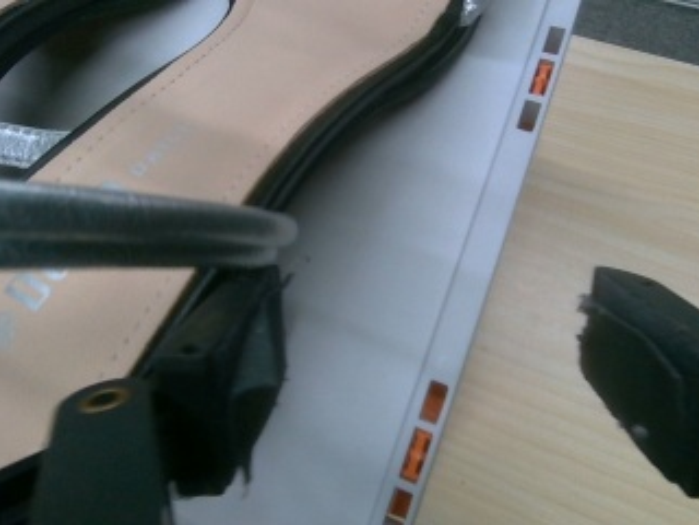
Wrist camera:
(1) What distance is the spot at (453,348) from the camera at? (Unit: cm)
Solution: 12.3
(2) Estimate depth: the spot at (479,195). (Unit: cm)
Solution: 13.1
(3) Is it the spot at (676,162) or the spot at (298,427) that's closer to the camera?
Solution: spot at (298,427)
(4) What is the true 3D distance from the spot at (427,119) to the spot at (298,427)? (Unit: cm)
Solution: 9.5
